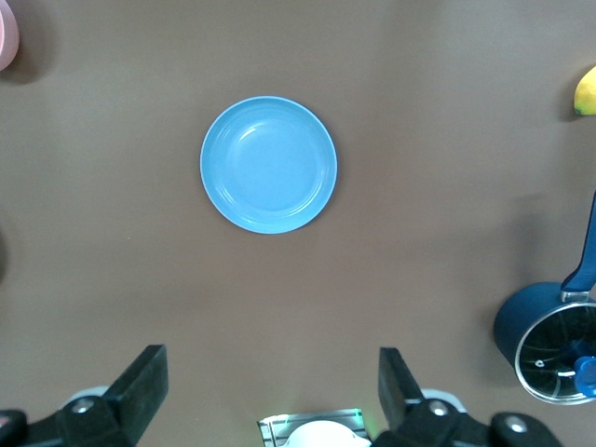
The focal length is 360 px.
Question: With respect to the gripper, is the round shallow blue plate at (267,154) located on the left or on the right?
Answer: left

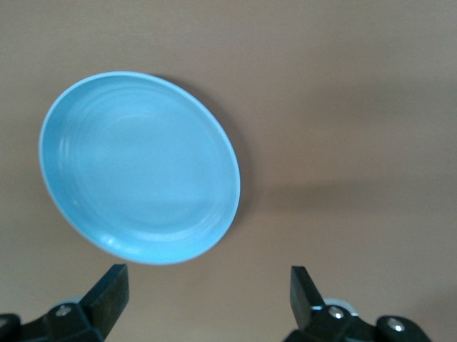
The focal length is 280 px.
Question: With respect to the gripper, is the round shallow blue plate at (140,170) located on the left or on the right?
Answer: left

